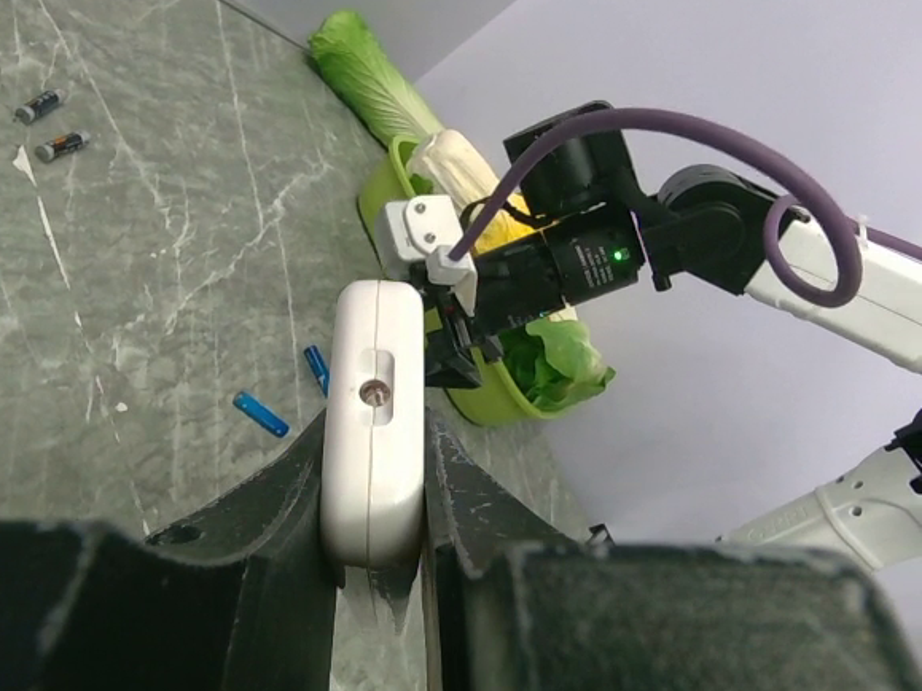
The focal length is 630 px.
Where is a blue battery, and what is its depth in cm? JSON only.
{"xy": [244, 402], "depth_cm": 41.7}
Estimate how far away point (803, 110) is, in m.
0.72
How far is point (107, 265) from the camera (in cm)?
38.7
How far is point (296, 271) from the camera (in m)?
0.55
